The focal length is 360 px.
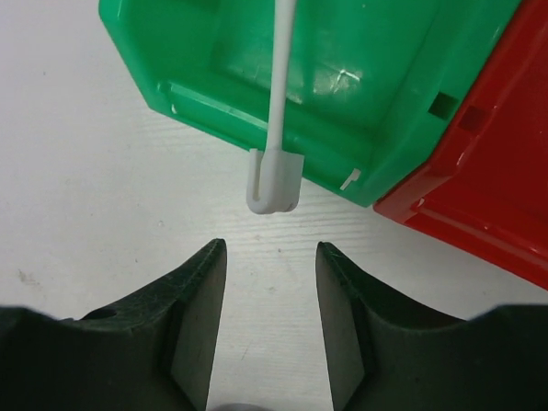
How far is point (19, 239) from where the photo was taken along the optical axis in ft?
0.905

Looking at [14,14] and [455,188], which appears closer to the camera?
[455,188]

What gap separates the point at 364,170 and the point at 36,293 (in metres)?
0.284

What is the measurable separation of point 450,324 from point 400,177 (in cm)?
8.1

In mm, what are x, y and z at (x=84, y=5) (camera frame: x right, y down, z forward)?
(-107, -113, 201)

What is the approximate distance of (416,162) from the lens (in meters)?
0.130

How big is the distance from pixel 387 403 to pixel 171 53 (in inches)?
5.89

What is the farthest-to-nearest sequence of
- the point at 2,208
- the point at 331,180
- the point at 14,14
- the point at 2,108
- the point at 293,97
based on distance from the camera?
the point at 2,208 > the point at 2,108 > the point at 14,14 > the point at 293,97 > the point at 331,180

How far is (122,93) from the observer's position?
215 millimetres

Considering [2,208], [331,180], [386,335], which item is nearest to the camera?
[386,335]

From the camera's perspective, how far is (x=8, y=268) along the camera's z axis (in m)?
0.290

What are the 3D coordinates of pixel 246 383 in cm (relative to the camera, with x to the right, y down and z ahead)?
(-2.0, 13.5, 27.4)

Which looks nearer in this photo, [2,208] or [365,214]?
[365,214]

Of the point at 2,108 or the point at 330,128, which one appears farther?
the point at 2,108

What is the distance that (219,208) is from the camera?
0.227m

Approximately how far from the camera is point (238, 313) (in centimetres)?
25.2

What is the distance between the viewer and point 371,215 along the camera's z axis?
205mm

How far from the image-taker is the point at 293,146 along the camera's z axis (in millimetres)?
154

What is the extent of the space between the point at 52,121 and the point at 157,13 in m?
0.137

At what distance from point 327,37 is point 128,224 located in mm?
174

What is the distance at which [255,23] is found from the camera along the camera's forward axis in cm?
17.9

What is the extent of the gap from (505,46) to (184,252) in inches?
8.12

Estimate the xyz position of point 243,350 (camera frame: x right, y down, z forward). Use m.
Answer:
(-0.022, 0.106, 0.263)
